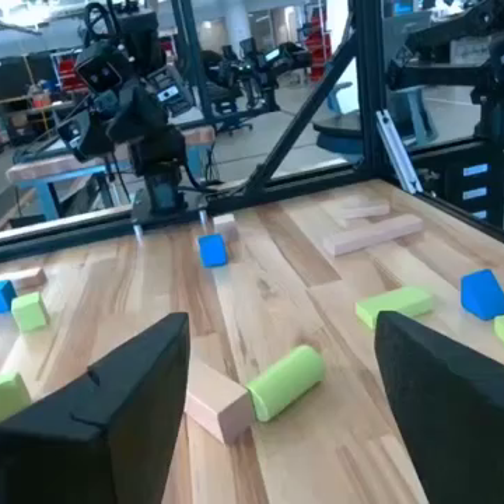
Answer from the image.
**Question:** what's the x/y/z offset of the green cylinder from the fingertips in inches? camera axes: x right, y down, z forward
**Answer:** (0.9, 2.6, 8.4)

